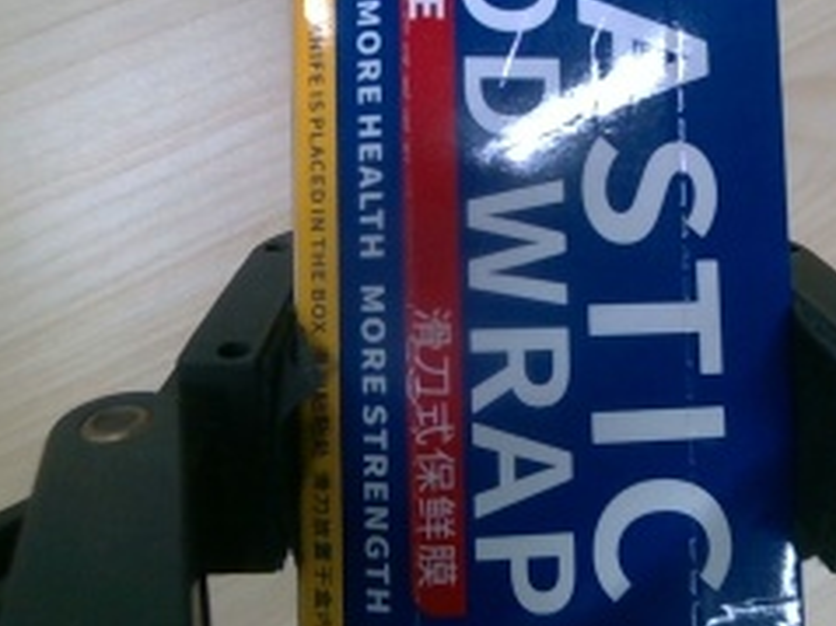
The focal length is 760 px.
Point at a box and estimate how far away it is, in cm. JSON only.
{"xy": [543, 288], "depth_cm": 8.3}
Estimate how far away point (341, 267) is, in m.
0.082
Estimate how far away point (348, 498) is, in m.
0.080
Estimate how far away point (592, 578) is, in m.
0.080
